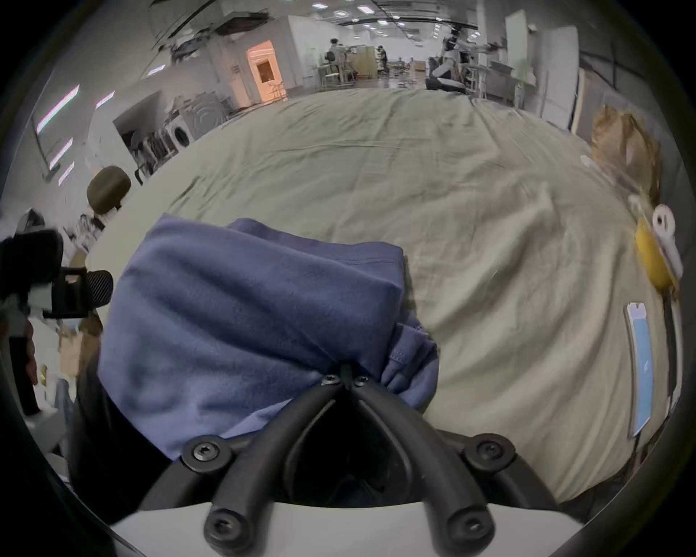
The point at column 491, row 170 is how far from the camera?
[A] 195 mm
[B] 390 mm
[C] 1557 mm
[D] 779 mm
[A] 195 mm
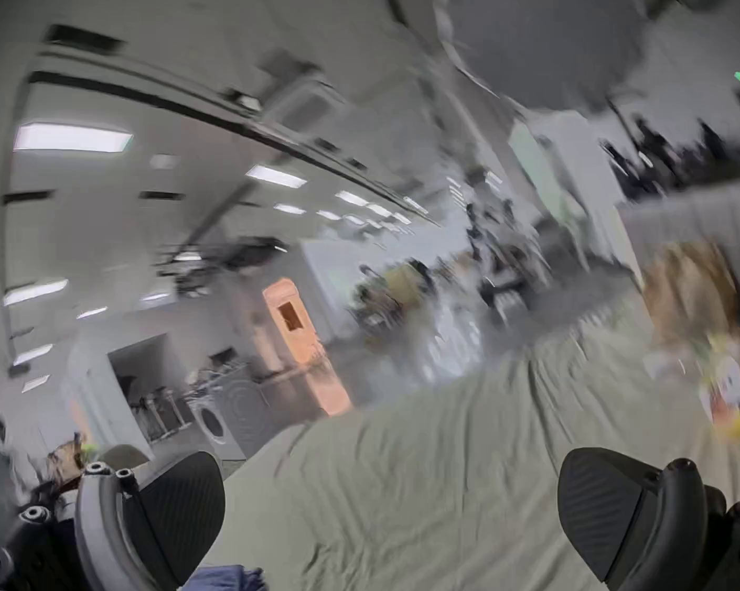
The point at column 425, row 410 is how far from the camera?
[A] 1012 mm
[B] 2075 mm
[A] 1012 mm
